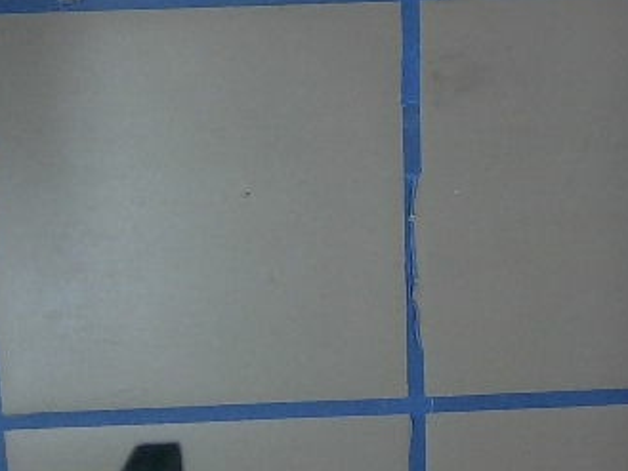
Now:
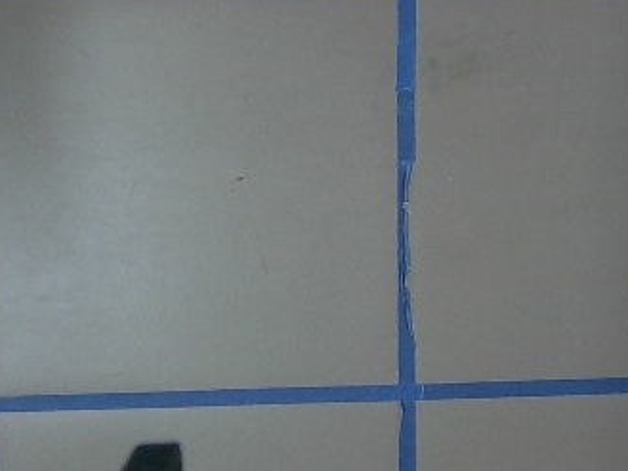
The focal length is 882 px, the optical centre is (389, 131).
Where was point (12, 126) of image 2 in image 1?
[21, 145]
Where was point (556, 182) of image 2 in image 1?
[562, 193]
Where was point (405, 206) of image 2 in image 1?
[412, 220]
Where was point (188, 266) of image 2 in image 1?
[196, 281]
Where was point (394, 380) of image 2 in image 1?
[403, 393]
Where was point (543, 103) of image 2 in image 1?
[547, 115]
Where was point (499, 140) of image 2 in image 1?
[504, 152]
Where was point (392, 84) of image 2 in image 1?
[397, 98]
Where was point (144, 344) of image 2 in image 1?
[154, 360]
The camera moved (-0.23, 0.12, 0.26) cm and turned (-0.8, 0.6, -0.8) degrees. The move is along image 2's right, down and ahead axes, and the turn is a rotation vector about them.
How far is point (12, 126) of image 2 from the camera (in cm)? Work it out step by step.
In image 1: (21, 145)
Lens distortion: small
Without the rotation = (21, 145) rotated by (0.8, -0.6, 0.8) degrees = (10, 127)
Parallax in x = 10 - 12 = -2 px, too small to triangulate
Depth ~ 48.3 cm
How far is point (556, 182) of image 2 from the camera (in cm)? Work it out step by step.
In image 1: (562, 193)
Lens distortion: small
Without the rotation = (562, 193) rotated by (0.8, -0.6, 0.8) degrees = (551, 183)
Parallax in x = 551 - 556 = -5 px, too small to triangulate
Depth ~ 50.1 cm
